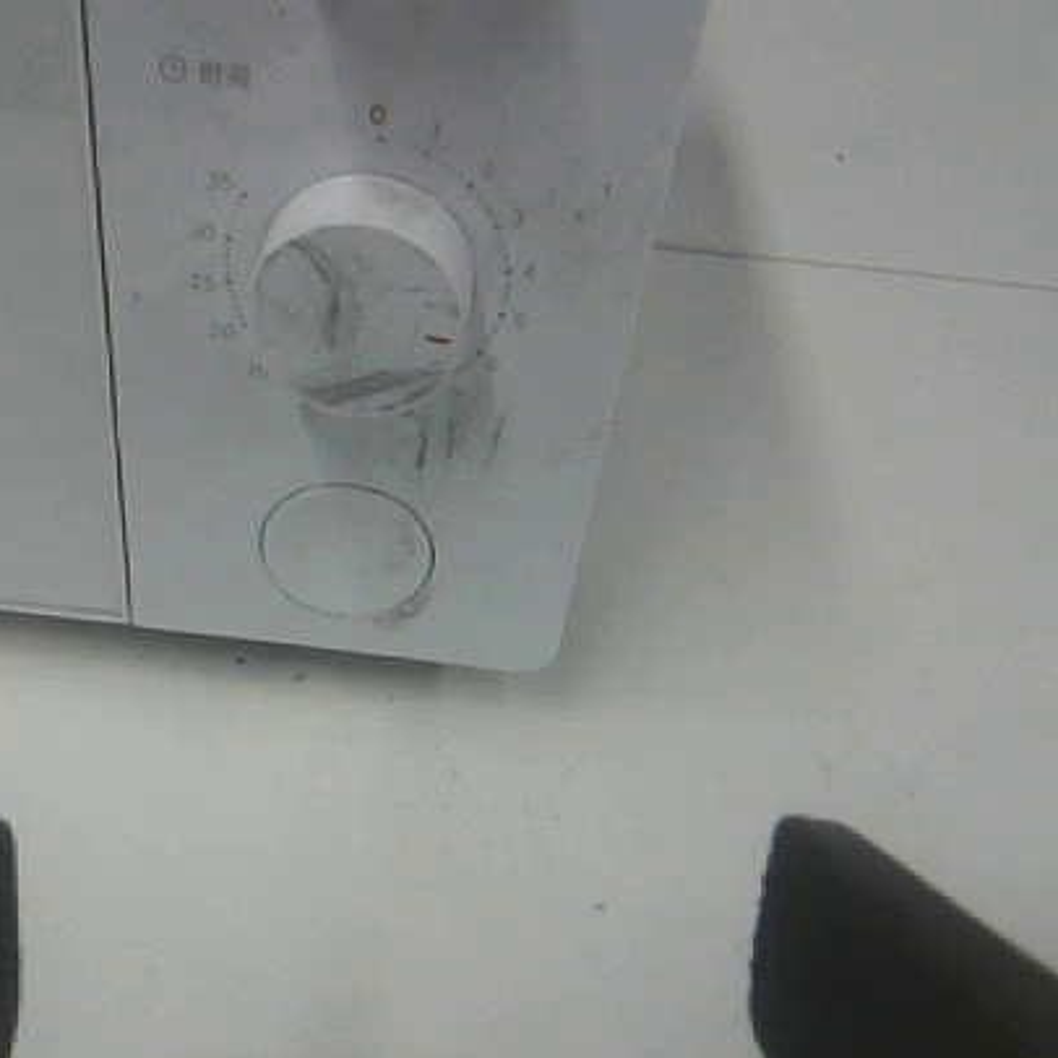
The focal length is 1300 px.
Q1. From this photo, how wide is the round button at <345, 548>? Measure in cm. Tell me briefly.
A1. Close to 3.6 cm.

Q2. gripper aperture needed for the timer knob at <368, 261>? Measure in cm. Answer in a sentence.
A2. It's about 3.5 cm across.

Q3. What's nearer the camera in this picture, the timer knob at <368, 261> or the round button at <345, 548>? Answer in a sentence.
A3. Pretty sure it's the timer knob.

